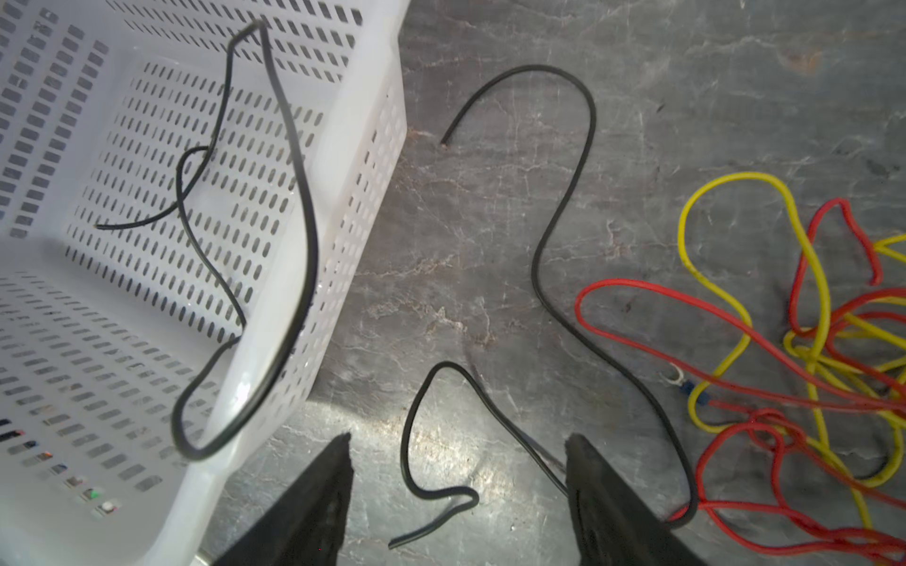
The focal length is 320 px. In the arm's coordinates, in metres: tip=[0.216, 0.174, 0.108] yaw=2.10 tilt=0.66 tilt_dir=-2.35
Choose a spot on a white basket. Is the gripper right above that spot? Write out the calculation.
White basket: pixel (114, 317)
Going straight down, the gripper lands at: (487, 391)
Gap right in the image ~ -0.266 m
Gap up in the image ~ 0.044 m
Image right, in the arm's axes = (cos(yaw), sin(yaw)) = (cos(2.10), sin(2.10)) = (-0.505, 0.863)
Image up, in the arm's axes = (-sin(yaw), cos(yaw)) = (-0.863, -0.505)
Move = gap right * image right + gap up * image up = -0.266 * (-0.505, 0.863) + 0.044 * (-0.863, -0.505) = (0.096, -0.252) m
Target = tip + move = (0.216, 0.174) + (0.096, -0.252) = (0.312, -0.078) m
Distance to move = sqrt(0.096**2 + (-0.252)**2) = 0.270 m
Lined up (within 0.02 m)? 0.270 >= 0.02, so no
